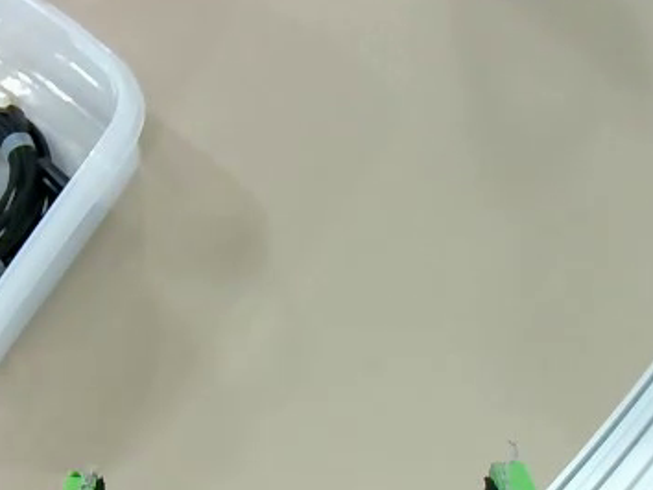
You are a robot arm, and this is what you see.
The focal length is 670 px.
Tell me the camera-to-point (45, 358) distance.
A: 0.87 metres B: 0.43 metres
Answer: B: 0.43 metres
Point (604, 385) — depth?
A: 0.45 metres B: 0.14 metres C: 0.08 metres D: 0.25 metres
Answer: A: 0.45 metres
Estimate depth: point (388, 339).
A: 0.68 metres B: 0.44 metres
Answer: B: 0.44 metres
